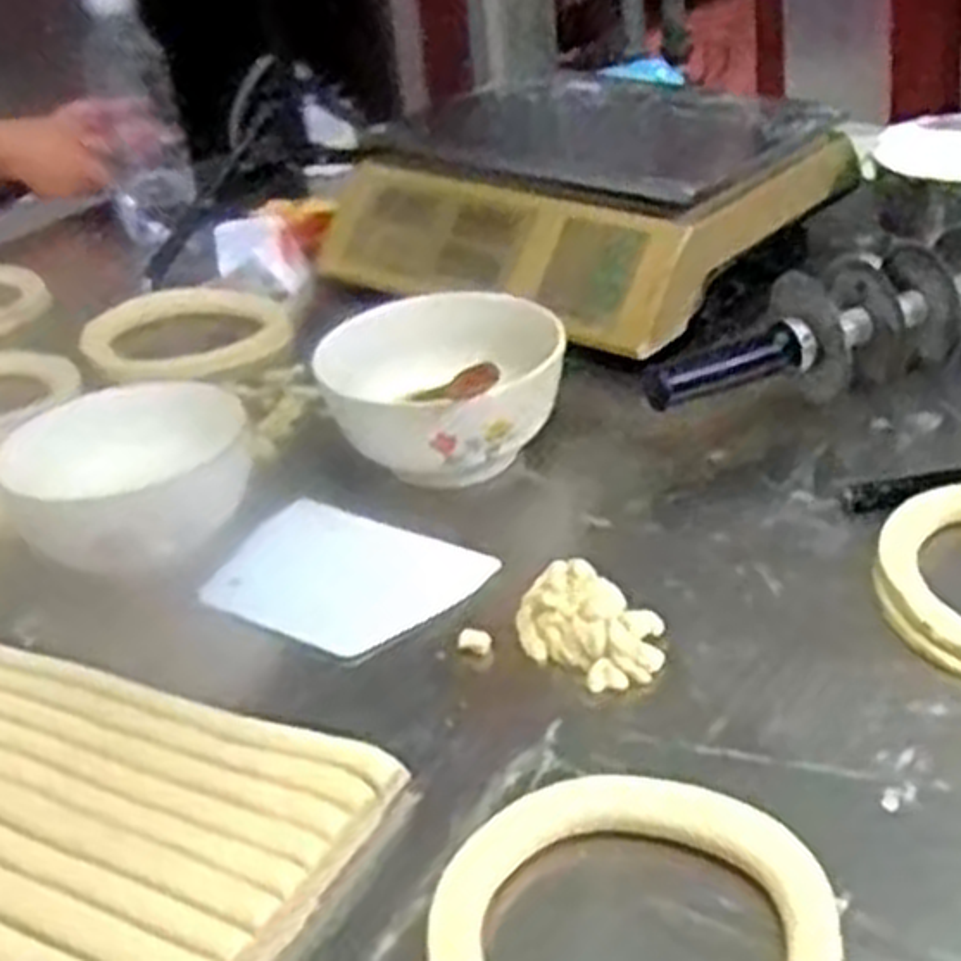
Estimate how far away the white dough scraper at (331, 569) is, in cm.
72.5
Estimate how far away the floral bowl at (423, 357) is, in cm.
81.3
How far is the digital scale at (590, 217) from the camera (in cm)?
109.2
